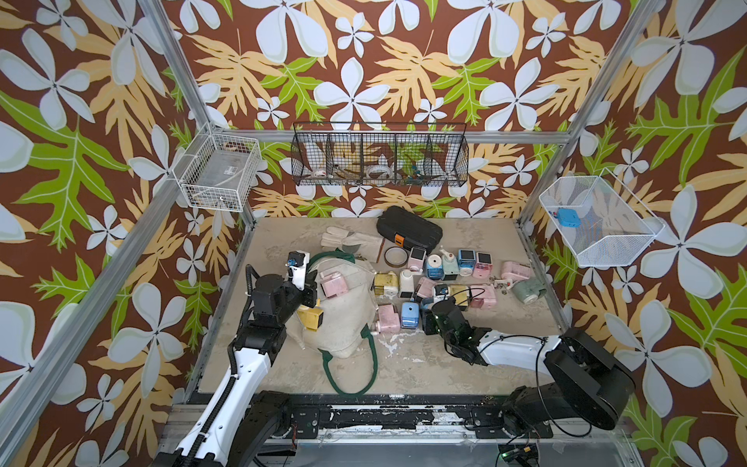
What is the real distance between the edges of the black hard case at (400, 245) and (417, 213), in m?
0.18
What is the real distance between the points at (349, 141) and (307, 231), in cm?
42.6
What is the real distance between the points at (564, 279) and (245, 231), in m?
1.28
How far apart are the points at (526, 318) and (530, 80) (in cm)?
73.9
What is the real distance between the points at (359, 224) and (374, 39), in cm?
65.7
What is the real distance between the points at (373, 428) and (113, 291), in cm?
67.3
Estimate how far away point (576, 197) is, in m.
0.96
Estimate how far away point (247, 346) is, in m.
0.55
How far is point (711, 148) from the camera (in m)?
0.57
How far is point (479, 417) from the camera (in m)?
0.76
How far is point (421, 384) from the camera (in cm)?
82.3
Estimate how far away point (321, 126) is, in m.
0.94
